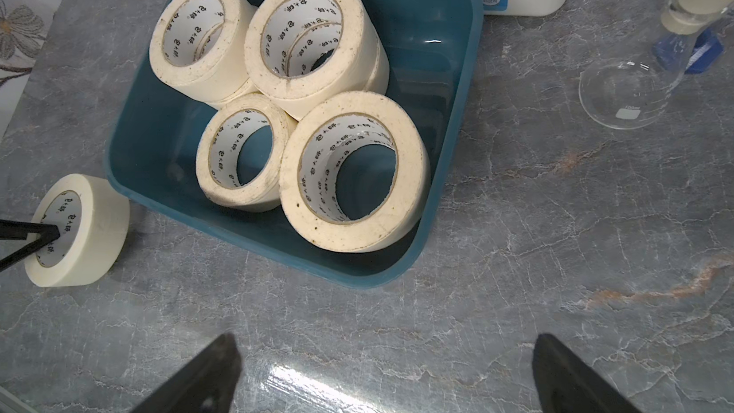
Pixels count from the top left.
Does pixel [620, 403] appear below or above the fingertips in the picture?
below
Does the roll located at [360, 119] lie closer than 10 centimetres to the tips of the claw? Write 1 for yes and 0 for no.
0
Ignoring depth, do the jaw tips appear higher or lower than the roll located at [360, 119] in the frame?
lower
